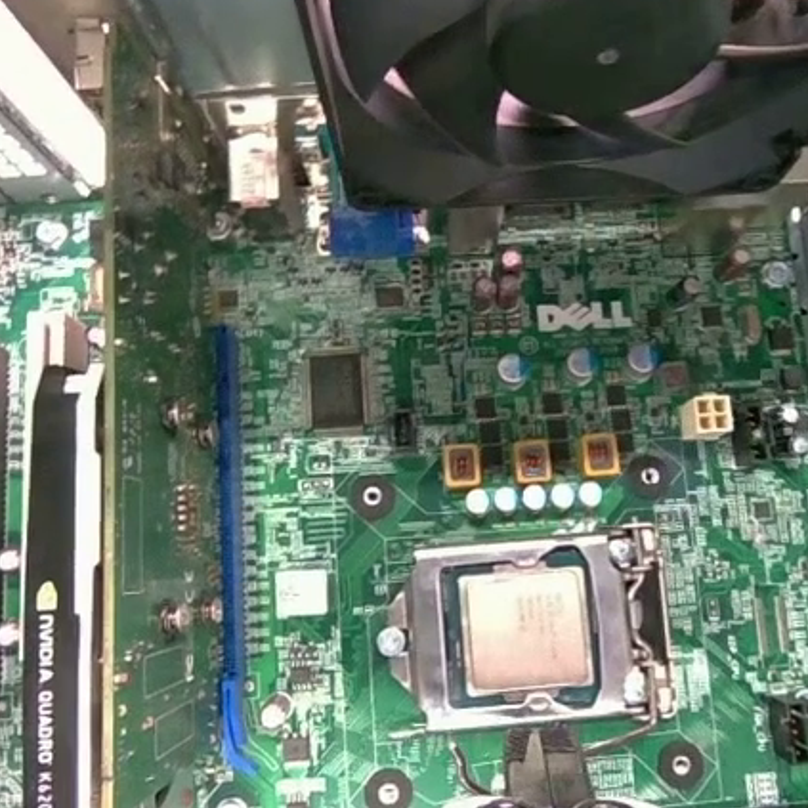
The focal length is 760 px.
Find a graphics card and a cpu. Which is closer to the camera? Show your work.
Graphics card: at (54, 604), depth ~ 12.5 cm
Cpu: at (528, 633), depth ~ 19.2 cm
Comparison: 12.5 < 19.2
Answer: graphics card
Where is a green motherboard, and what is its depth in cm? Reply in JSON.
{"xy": [352, 547], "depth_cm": 19.9}
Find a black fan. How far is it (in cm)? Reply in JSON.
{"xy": [596, 67], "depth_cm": 12.1}
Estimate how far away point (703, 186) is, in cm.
16.2
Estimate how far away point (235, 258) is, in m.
0.21
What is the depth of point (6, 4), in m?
0.14
